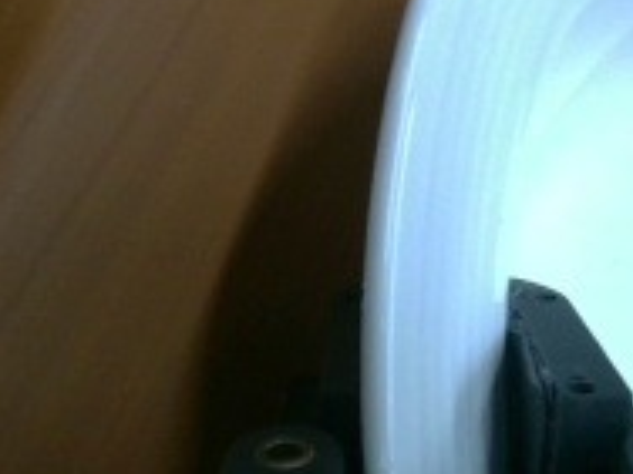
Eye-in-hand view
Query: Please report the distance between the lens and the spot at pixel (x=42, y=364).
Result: ~94 millimeters
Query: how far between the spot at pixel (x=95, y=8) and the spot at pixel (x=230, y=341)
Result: ~50 millimeters
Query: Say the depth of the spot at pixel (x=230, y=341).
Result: ~110 millimeters
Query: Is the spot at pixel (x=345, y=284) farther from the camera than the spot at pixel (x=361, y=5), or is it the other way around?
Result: The spot at pixel (x=361, y=5)
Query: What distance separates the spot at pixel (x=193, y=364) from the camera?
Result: ~106 millimeters
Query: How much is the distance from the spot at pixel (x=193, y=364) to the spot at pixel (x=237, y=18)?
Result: ~55 millimeters
